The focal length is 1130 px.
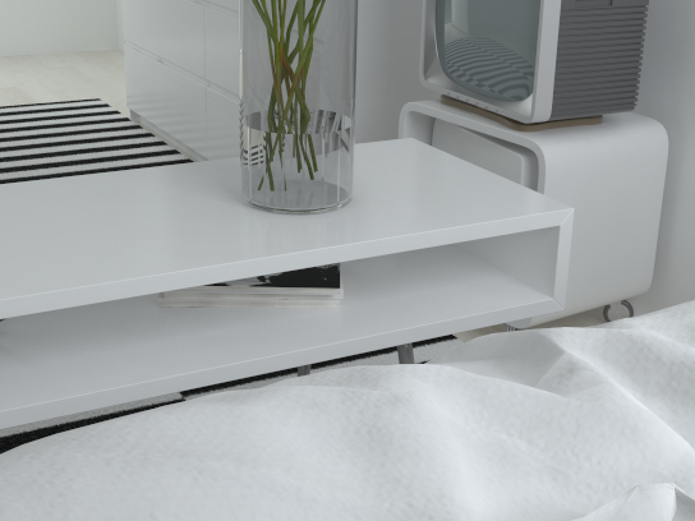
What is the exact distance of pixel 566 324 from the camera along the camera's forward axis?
8.30 ft

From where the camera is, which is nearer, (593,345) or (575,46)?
(593,345)

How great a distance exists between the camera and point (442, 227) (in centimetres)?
154

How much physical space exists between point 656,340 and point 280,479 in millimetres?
150

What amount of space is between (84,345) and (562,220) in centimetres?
69

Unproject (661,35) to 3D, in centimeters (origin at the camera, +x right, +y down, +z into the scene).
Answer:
(66, -47, 237)

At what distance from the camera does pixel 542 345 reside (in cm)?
35

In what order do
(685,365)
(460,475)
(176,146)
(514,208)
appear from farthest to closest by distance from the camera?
(176,146)
(514,208)
(685,365)
(460,475)

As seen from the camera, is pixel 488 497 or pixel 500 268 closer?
pixel 488 497

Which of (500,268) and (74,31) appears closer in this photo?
(500,268)

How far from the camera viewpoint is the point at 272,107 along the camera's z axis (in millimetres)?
1523

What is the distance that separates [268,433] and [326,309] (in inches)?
53.0

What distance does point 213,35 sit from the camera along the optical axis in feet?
11.1

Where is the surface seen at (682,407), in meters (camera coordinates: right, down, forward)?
(0.10, 0.04, 0.34)

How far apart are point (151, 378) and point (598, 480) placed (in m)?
1.14

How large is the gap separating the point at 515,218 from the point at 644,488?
1325mm

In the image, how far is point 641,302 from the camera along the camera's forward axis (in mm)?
2541

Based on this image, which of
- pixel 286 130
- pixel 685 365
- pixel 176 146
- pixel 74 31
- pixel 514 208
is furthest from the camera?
pixel 74 31

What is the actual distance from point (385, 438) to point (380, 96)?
8.61 ft

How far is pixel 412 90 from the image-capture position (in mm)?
2906

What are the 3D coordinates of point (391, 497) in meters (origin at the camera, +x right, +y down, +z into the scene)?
(0.01, 0.06, 0.26)

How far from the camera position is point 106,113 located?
4.34 meters

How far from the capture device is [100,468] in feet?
0.77
